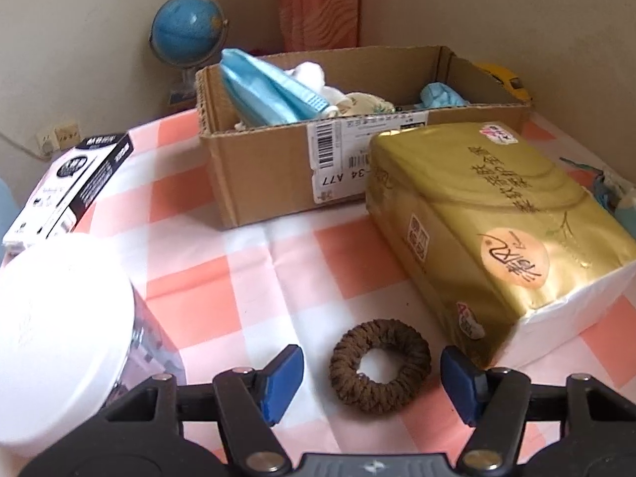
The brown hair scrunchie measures 1.6 inches across.
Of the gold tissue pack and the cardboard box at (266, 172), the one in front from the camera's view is the gold tissue pack.
